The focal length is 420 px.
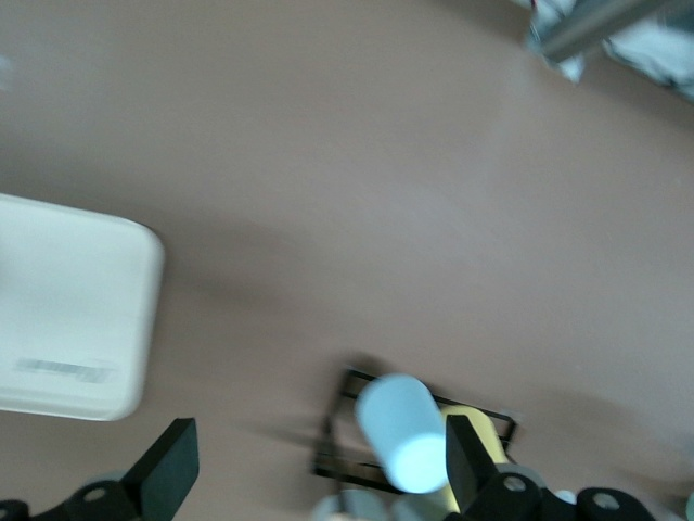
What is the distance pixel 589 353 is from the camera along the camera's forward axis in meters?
0.54

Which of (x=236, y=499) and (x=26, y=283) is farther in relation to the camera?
(x=236, y=499)

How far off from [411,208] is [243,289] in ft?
0.69

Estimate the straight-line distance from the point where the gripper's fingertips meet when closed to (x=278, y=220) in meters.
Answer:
0.33

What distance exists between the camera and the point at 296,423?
0.50m

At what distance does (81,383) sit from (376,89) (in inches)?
17.86

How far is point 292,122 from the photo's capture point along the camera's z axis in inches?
17.67

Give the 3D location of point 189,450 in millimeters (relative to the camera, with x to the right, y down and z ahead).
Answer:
(-55, 64, 143)

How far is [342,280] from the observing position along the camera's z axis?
481mm

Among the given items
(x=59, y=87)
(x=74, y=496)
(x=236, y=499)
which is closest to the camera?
(x=74, y=496)

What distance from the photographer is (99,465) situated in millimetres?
470

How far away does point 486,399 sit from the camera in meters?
0.53

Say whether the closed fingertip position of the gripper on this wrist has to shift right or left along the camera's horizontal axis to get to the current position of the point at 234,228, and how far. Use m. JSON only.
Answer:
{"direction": "left", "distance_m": 0.115}

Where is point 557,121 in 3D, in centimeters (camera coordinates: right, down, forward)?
(24.3, -16.9, 48.8)

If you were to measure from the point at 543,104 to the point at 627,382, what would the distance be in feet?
1.23

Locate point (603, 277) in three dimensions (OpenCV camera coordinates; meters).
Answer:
(0.318, 0.015, 0.525)

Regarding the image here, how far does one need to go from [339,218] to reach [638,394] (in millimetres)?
463

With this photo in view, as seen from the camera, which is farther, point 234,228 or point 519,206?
point 519,206

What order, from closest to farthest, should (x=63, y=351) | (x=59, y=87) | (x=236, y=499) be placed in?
(x=59, y=87) < (x=63, y=351) < (x=236, y=499)

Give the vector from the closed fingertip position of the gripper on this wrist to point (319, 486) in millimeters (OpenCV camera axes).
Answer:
(-28, 209, 348)

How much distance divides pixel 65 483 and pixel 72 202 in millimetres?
314

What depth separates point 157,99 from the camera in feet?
1.40

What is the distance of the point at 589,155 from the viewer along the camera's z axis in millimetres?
500

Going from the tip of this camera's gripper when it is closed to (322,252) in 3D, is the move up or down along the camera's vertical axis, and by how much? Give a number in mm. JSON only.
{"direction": "up", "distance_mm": 77}

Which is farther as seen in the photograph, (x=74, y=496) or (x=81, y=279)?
(x=81, y=279)

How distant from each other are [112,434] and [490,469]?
48.7cm

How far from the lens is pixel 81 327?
1.464ft
